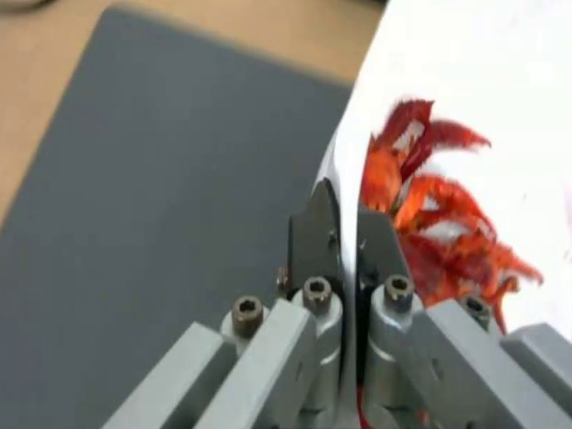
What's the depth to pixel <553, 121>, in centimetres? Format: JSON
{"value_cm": 20.3}
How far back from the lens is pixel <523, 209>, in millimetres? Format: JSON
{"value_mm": 217}
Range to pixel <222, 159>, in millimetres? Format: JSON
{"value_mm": 311}
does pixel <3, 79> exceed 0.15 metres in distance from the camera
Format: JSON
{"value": true}
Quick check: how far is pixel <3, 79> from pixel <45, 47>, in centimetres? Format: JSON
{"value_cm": 4.1}
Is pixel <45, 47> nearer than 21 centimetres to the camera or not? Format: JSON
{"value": false}
